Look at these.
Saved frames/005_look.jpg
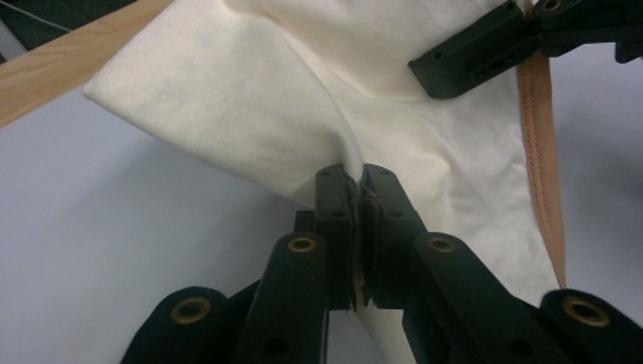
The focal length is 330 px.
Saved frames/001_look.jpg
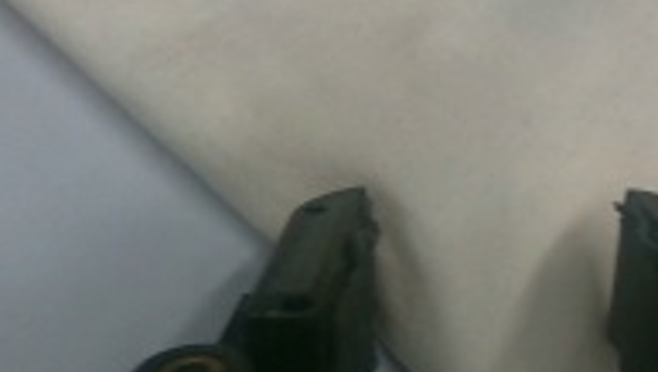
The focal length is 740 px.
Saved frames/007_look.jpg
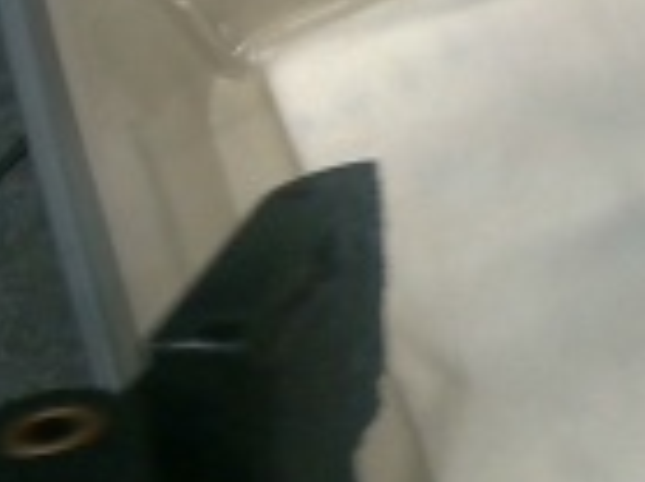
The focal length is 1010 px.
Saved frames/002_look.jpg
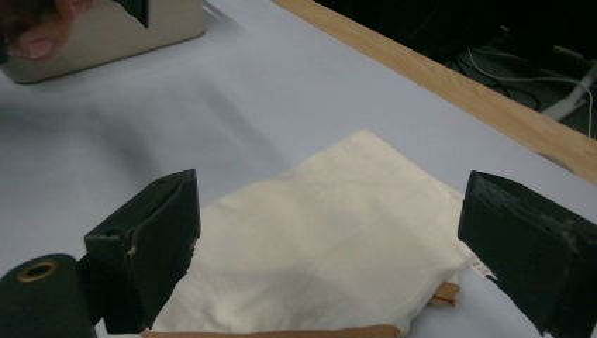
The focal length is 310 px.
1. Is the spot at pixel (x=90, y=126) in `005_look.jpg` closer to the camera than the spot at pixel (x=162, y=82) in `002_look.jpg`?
yes
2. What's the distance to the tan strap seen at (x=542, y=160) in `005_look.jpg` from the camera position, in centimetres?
12.8 cm
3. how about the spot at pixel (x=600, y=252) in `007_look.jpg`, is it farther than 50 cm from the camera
no
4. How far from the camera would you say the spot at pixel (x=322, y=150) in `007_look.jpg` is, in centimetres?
24.6 cm
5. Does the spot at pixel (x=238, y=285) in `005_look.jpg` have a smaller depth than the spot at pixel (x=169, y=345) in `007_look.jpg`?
no
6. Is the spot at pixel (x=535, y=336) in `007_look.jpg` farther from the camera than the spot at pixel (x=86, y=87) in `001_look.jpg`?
yes
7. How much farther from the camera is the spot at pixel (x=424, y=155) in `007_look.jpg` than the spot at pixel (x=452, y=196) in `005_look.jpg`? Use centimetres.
11.9 cm
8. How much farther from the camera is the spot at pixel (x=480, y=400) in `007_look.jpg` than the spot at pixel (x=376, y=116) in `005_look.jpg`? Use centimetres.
9.4 cm
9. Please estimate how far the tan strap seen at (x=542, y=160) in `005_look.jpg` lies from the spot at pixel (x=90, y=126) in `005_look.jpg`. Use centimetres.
28.3 cm
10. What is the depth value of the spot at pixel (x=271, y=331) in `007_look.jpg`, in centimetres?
7.8 cm
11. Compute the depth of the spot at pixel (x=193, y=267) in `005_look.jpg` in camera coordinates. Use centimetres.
19.5 cm
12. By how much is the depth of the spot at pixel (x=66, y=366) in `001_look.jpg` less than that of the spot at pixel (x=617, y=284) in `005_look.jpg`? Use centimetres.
9.6 cm
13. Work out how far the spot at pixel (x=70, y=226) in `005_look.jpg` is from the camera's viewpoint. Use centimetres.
20.4 cm
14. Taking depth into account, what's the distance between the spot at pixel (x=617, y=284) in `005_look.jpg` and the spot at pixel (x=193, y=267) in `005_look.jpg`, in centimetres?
26.1 cm
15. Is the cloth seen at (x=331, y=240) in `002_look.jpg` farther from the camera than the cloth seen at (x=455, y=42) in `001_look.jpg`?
yes
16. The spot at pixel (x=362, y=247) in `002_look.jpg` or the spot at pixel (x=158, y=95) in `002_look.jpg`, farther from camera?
the spot at pixel (x=158, y=95) in `002_look.jpg`
